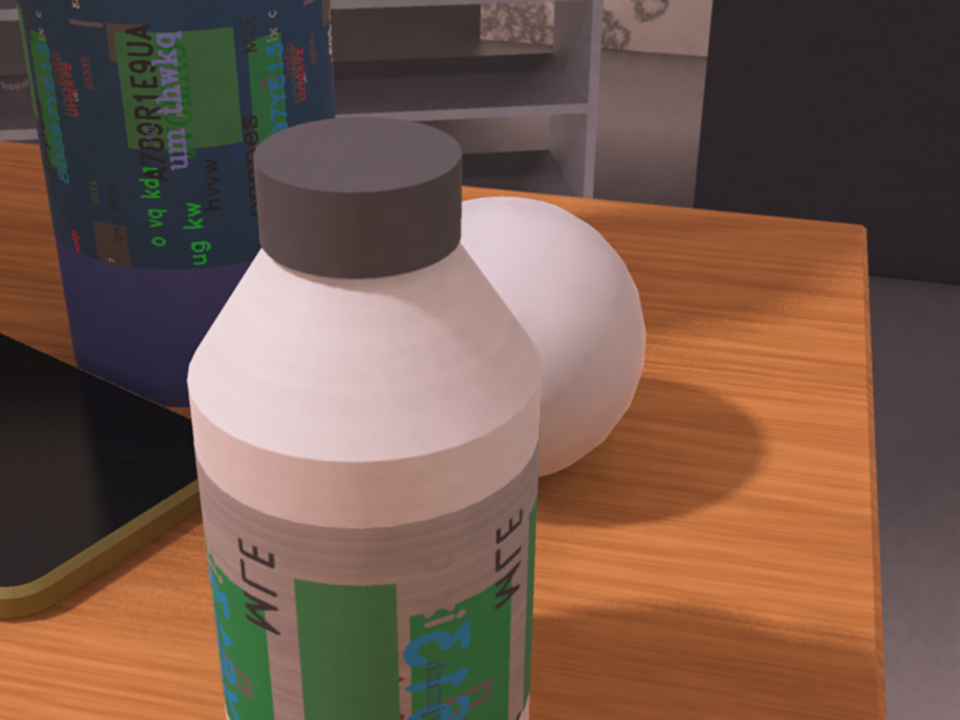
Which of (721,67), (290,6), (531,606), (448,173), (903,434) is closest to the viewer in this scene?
(448,173)

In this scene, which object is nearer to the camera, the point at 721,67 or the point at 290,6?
the point at 290,6

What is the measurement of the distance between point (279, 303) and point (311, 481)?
0.085ft

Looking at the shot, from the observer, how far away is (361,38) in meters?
2.813

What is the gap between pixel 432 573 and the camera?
0.200 meters

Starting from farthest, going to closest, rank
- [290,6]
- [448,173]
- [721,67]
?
[721,67] > [290,6] > [448,173]

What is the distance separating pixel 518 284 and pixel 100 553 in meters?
0.106

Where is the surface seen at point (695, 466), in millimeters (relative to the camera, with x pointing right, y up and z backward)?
(53, -26, -329)

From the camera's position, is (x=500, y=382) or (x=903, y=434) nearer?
(x=500, y=382)

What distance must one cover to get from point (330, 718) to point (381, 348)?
64 mm

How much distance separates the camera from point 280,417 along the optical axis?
0.623 ft

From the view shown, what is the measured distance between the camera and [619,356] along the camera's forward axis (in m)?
0.294

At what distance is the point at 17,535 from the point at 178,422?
0.052 m

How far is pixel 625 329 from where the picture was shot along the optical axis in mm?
295

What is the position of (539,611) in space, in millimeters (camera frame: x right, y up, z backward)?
(12, -53, -282)

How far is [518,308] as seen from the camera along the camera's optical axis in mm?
283

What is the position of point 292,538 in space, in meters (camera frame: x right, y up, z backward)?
(-0.027, -0.026, -0.196)

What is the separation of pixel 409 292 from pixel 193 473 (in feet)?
0.449

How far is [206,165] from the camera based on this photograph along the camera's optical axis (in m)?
0.319

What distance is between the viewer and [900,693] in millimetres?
1150

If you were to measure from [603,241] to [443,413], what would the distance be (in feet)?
0.403

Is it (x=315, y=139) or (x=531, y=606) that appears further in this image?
(x=531, y=606)

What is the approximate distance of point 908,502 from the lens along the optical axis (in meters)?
1.392
